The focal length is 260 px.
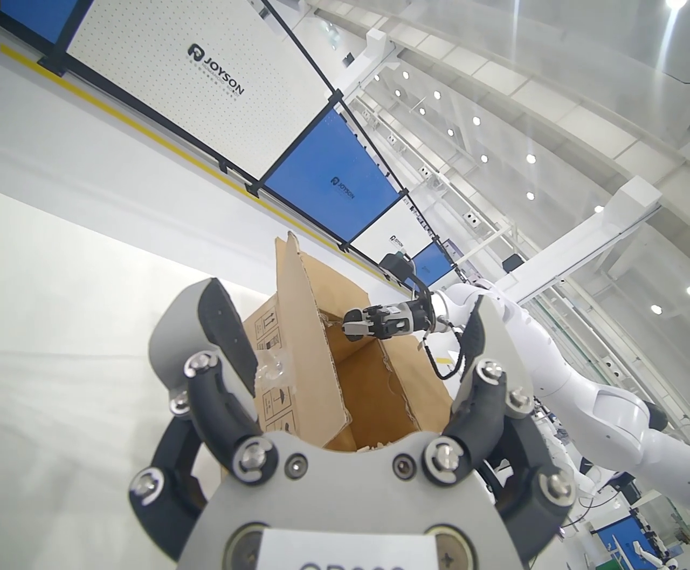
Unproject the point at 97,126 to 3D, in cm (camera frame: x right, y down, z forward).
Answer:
(-142.4, -89.2, 132.1)

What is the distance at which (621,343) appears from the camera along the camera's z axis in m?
6.882

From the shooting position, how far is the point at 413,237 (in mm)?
3980

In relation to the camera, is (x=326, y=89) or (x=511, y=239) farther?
(x=511, y=239)

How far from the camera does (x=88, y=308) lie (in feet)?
1.048

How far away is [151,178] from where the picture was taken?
1.450 metres

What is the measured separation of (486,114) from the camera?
287.70 inches

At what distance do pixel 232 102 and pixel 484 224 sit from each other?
8.006 meters

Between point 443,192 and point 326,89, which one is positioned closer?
point 326,89

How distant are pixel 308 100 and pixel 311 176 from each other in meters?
0.666

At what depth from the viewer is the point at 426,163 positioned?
25.978ft

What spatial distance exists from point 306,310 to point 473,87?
9698 mm

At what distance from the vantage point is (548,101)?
6039 millimetres

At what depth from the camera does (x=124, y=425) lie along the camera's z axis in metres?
0.281

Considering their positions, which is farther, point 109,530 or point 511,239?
point 511,239

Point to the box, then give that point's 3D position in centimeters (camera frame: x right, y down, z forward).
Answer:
(301, 335), at (-5.3, 5.3, 27.5)

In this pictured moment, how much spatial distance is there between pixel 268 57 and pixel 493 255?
813.3 cm

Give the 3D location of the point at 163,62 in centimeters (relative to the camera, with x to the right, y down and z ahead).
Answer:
(-118.6, -140.9, 149.4)
